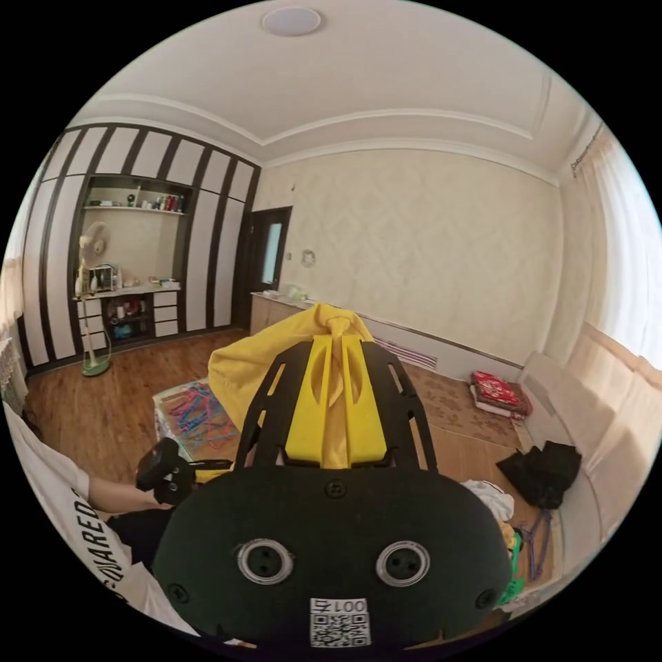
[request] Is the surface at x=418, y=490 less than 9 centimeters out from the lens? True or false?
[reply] true
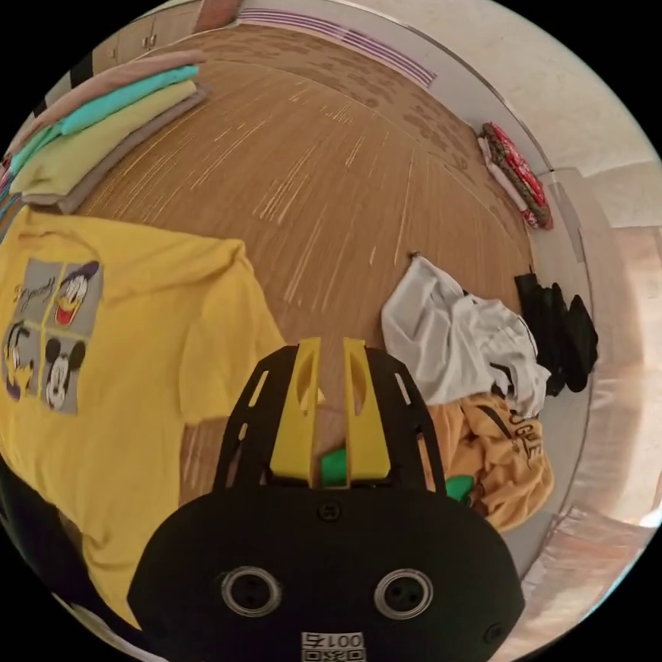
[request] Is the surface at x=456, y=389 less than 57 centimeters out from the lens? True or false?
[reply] true
